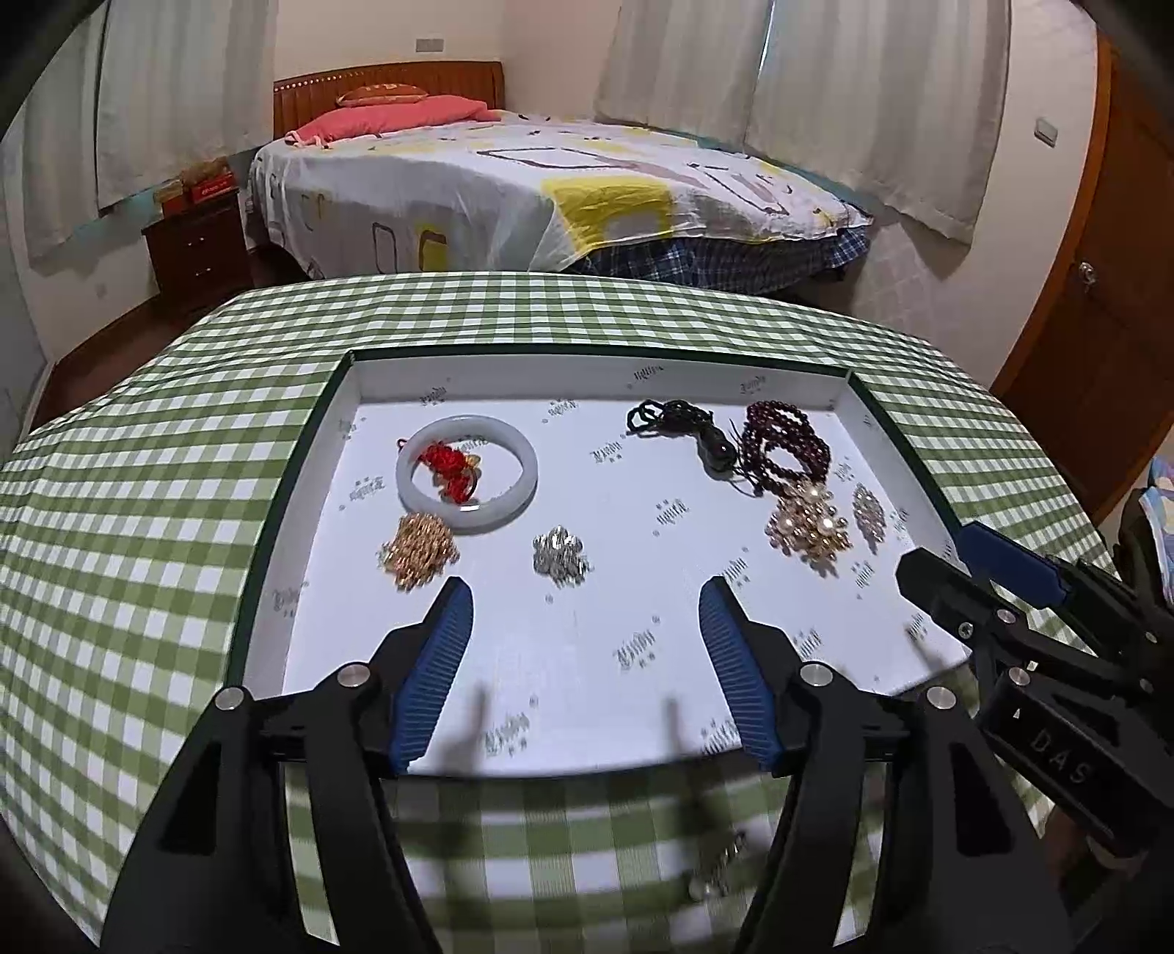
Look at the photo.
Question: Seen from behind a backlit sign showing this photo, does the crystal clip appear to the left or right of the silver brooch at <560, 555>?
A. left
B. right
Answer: A

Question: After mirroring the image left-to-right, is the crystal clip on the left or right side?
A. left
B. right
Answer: A

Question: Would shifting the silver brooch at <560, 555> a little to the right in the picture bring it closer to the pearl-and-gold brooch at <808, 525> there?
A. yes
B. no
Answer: A

